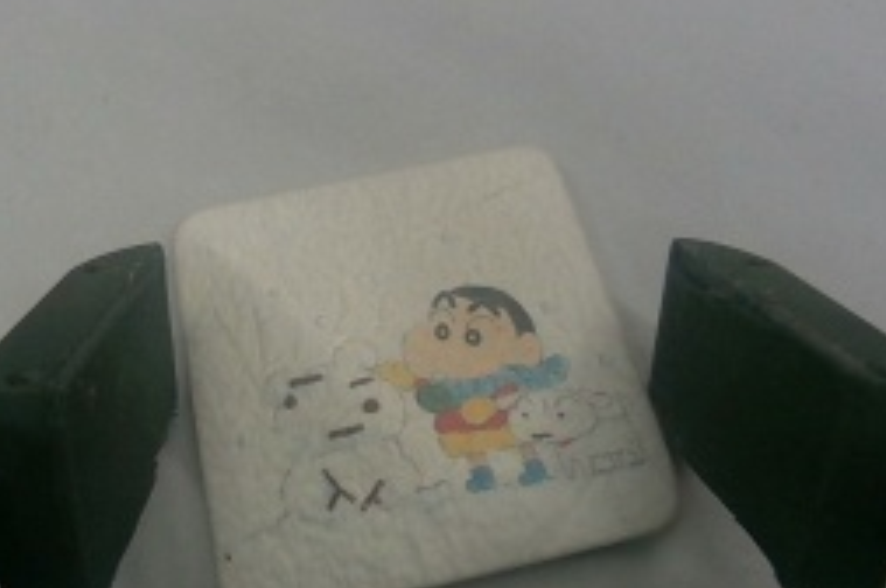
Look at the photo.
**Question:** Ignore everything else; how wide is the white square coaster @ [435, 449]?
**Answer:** 56 mm.

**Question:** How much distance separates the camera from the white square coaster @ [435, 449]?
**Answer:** 94 mm.

